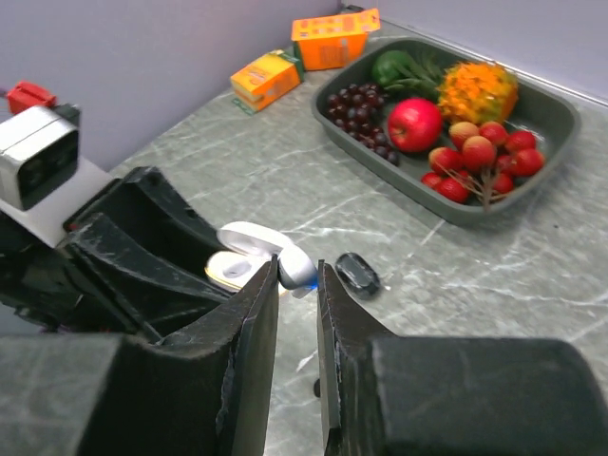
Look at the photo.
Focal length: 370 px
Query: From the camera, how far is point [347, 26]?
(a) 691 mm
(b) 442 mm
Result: a
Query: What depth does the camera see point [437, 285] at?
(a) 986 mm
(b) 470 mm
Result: b
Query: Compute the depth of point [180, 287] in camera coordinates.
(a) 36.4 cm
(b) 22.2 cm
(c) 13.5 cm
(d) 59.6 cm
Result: b
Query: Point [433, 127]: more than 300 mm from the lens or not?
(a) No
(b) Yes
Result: b
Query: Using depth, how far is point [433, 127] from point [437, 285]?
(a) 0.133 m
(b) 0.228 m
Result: b
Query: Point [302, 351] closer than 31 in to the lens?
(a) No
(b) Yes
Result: b
